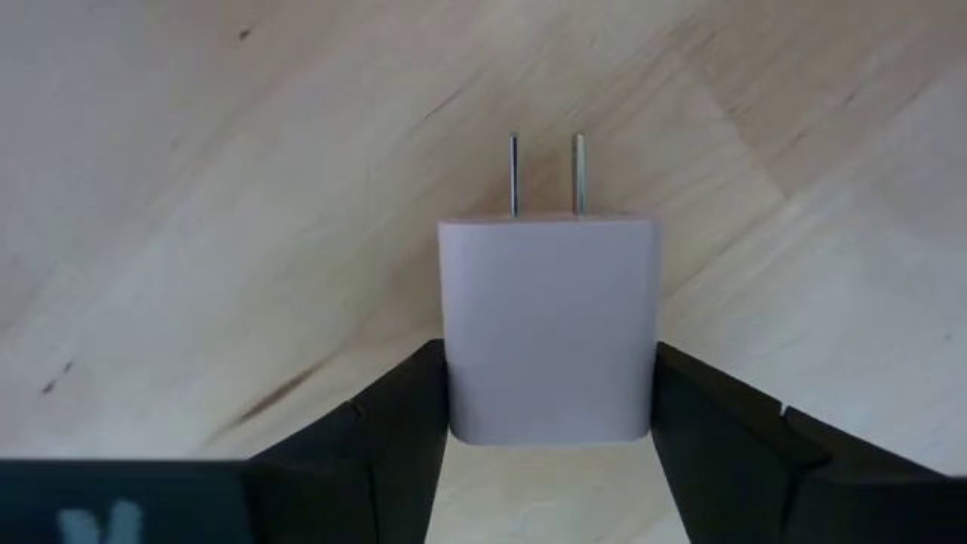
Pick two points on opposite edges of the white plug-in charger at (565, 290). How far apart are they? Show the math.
Real span ≈ 4.0 cm
Edges: (443, 290), (658, 290)
Apparent span = 658 - 443 = 215 px
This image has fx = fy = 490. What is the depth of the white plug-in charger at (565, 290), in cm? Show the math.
Distance = focal length * real span / apparent span = 490 * 4.0 / 215 = 9.1 cm
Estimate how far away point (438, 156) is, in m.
0.105
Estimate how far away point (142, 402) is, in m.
0.111
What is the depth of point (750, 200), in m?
0.111
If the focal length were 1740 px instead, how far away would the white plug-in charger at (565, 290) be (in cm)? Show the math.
Distance = focal length * real span / apparent span = 1740 * 4.0 / 215 = 32.4 cm
